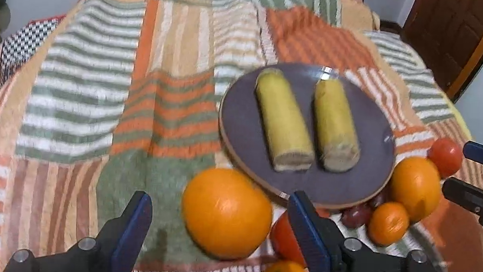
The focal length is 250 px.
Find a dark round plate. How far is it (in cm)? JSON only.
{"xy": [332, 190], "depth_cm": 19.3}
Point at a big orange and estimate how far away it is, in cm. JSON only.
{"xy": [225, 212], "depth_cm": 14.0}
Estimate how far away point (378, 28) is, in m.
0.50
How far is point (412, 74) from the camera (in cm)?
32.2
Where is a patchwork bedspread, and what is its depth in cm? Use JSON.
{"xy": [95, 106], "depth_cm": 25.4}
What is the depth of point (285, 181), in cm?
19.6
